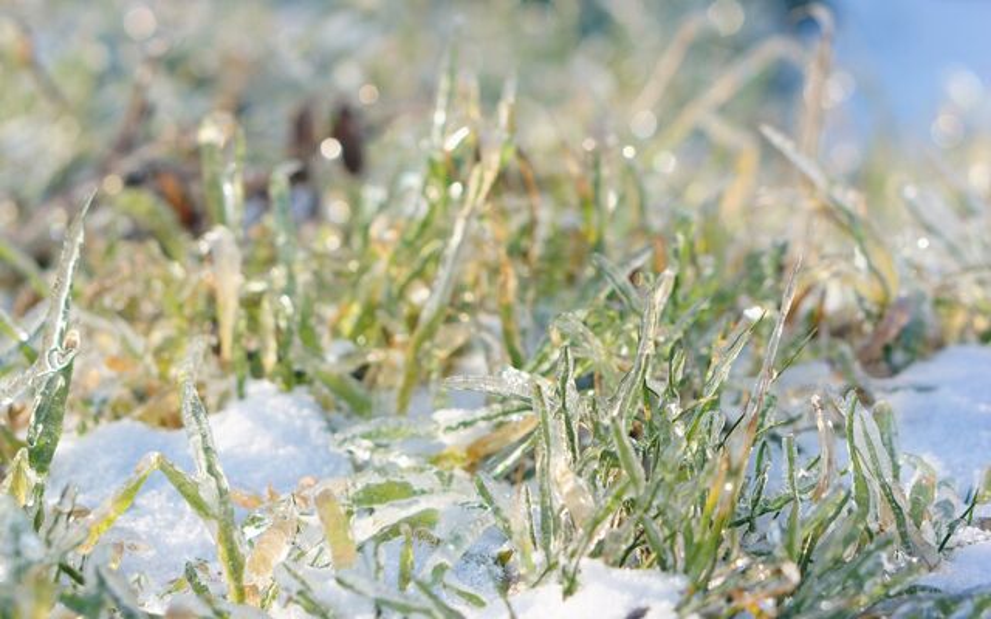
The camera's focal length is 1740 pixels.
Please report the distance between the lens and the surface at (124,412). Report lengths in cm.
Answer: 57.0
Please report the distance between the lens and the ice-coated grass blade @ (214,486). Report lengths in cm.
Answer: 45.3
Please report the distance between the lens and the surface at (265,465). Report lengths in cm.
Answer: 52.7
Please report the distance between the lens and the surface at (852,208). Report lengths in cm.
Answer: 60.0
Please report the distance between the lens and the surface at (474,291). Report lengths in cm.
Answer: 61.1
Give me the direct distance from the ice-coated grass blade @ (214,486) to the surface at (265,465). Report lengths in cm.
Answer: 7.4
